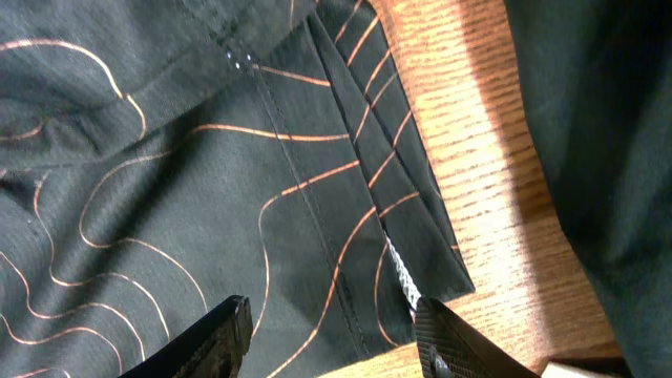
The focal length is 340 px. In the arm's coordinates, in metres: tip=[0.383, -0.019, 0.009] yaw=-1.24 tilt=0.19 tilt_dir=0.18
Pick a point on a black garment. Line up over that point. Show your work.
Black garment: at (213, 156)
Spot straight below the gripper: (331, 281)
Gap right in the image: about -0.034 m
Gap up in the image: about 0.041 m
Image right, in the arm's axes = (cos(yaw), sin(yaw)) = (cos(-1.24), sin(-1.24)) = (0.325, -0.946)
Image up, in the arm's axes = (-sin(yaw), cos(yaw)) = (0.946, 0.325)
Move = gap right * image right + gap up * image up = -0.034 * (0.325, -0.946) + 0.041 * (0.946, 0.325) = (0.028, 0.045) m
New position = tip + move = (0.383, -0.019) + (0.028, 0.045) = (0.411, 0.026) m
Distance to move = sqrt(0.028^2 + 0.045^2) = 0.053 m
Lined up to begin with (within 0.02 m)? 0.053 >= 0.02, so no
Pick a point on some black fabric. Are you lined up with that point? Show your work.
Black fabric: at (593, 45)
Spot straight below the gripper: (331, 281)
Gap right in the image: about 0.061 m
Gap up in the image: about 0.071 m
Image right, in the arm's axes = (cos(yaw), sin(yaw)) = (cos(-1.24), sin(-1.24)) = (0.325, -0.946)
Image up, in the arm's axes = (-sin(yaw), cos(yaw)) = (0.946, 0.325)
Move = gap right * image right + gap up * image up = 0.061 * (0.325, -0.946) + 0.071 * (0.946, 0.325) = (0.087, -0.035) m
New position = tip + move = (0.383, -0.019) + (0.087, -0.035) = (0.470, -0.054) m
Distance to move = sqrt(0.087^2 + (-0.035)^2) = 0.094 m
Lined up (within 0.02 m)? 0.094 >= 0.02, so no
